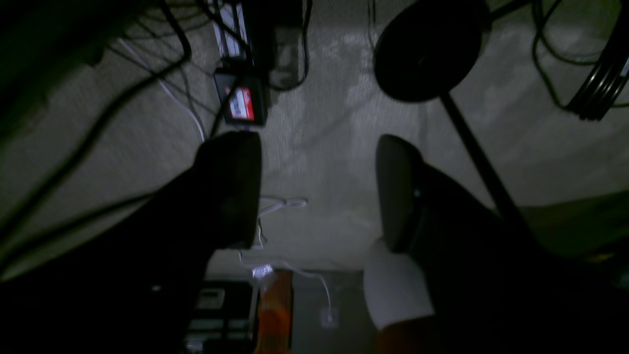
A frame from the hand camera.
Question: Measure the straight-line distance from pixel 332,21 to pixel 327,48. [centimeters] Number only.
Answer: 4.2

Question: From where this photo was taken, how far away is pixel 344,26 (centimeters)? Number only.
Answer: 42.2

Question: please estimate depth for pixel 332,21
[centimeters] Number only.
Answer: 41.5

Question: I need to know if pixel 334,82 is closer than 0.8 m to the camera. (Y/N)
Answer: Y.

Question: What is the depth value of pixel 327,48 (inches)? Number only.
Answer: 17.6

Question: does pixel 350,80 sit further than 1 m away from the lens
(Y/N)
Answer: N.

